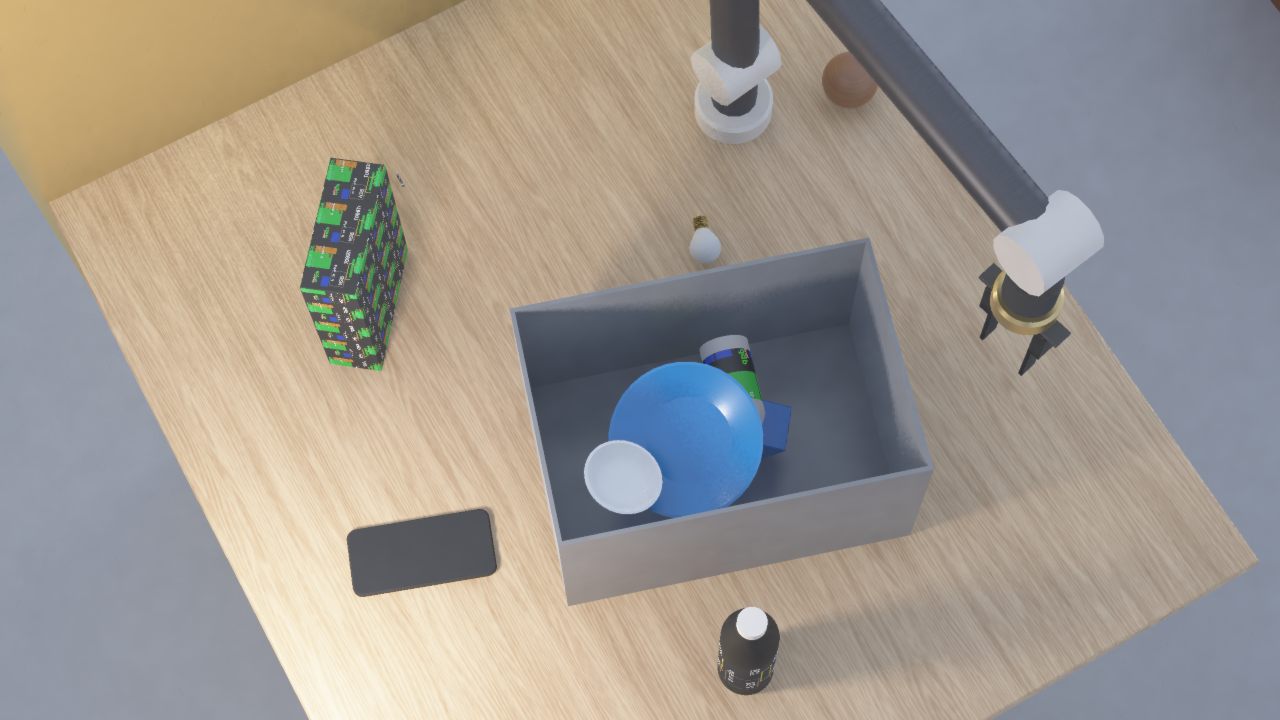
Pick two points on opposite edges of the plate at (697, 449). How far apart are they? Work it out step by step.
Physical size ≈ 15.8 cm
Edge pixels: (652, 370), (729, 504)
Size in pixels = sqrt((729 - 652)^2 + (504 - 370)^2) = 155 px
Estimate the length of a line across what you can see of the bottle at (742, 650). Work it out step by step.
Physical size ≈ 5.8 cm
Edge pixels: (719, 648), (776, 653)
Size in pixels = sqrt((776 - 719)^2 + (653 - 648)^2) = 57 px
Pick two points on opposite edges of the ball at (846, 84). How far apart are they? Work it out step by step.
Physical size ≈ 6.4 cm
Edge pixels: (828, 62), (863, 104)
Size in pixels = sqrt((863 - 828)^2 + (104 - 62)^2) = 55 px
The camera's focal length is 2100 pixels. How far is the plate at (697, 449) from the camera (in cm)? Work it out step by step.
Depth = focal length * physical size / size in pixels = 2100 * 15.8 / 155 = 214.1 cm
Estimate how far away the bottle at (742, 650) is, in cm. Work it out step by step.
Depth = focal length * physical size / size in pixels = 2100 * 5.8 / 57 = 213.7 cm
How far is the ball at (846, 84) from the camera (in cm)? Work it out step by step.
Depth = focal length * physical size / size in pixels = 2100 * 6.4 / 55 = 244.4 cm
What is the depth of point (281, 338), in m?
2.383
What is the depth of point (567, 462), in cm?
232.0
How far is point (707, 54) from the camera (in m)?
2.344
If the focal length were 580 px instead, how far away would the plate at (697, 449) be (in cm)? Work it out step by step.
Depth = focal length * physical size / size in pixels = 580 * 15.8 / 155 = 59.1 cm
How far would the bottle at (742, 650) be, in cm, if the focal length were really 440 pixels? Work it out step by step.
Depth = focal length * physical size / size in pixels = 440 * 5.8 / 57 = 44.8 cm
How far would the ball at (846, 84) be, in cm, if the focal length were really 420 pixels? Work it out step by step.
Depth = focal length * physical size / size in pixels = 420 * 6.4 / 55 = 48.9 cm
